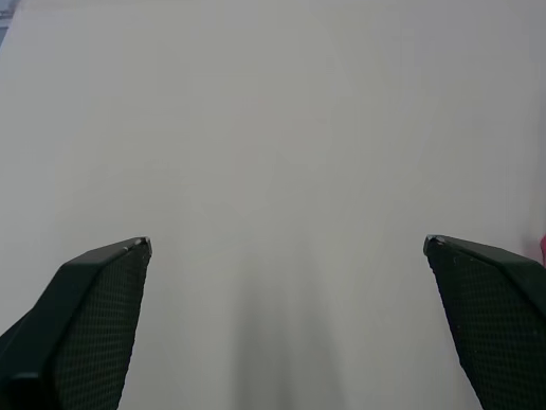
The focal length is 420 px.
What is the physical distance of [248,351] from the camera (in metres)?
0.147

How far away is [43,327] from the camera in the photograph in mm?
59

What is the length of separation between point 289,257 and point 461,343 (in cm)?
8.7

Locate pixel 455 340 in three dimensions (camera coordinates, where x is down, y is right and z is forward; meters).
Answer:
(0.030, 0.040, 0.090)

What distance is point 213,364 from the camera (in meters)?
0.145

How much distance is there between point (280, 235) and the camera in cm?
17.3

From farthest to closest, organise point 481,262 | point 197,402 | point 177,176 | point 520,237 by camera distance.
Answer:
point 177,176 → point 520,237 → point 197,402 → point 481,262

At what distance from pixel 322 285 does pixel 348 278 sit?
0.011 metres

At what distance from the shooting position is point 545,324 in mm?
62

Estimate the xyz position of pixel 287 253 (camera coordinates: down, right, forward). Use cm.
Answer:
(2.0, 0.5, 16.8)

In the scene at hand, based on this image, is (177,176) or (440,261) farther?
(177,176)

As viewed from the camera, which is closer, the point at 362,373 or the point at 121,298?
the point at 121,298

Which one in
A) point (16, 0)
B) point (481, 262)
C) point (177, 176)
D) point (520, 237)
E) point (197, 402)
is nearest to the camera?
point (481, 262)

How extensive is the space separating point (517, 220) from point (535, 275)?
11.3 centimetres

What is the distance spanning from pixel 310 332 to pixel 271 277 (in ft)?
0.086

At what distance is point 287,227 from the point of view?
175 mm

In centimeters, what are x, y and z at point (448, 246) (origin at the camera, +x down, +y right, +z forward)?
(0.9, 3.9, 9.3)

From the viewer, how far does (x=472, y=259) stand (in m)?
0.083

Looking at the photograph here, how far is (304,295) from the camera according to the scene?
15.8cm

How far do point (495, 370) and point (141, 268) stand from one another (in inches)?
2.96

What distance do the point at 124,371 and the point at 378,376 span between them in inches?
3.56

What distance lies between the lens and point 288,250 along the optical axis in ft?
0.554

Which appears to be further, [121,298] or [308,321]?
[308,321]
